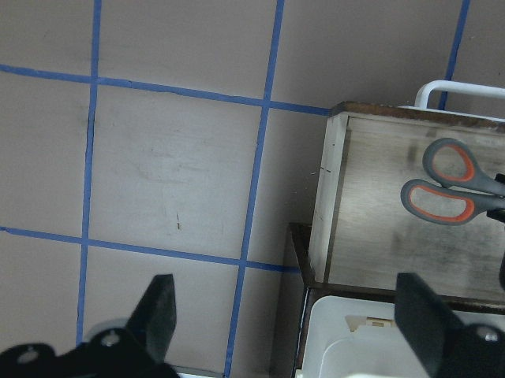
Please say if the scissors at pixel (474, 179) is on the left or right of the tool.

Should be right.

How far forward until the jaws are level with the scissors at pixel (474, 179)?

0.224 meters ahead.

